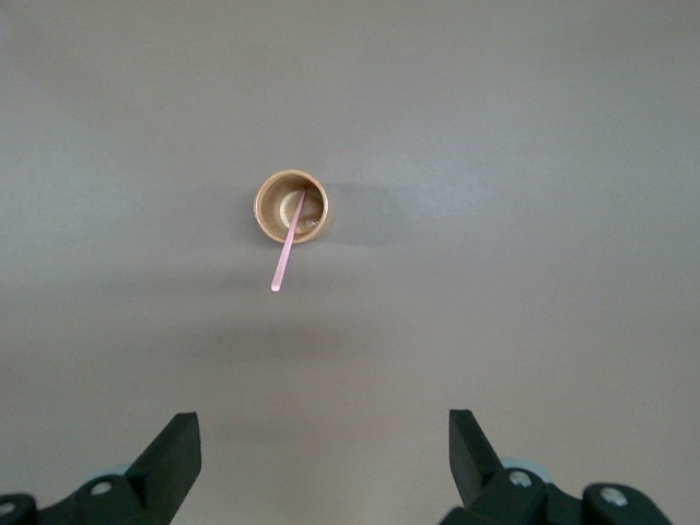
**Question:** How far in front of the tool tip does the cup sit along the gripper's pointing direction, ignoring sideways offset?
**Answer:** 0.419 metres

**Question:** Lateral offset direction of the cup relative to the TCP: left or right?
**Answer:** left

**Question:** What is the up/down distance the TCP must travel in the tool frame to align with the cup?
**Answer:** up: 0.087 metres

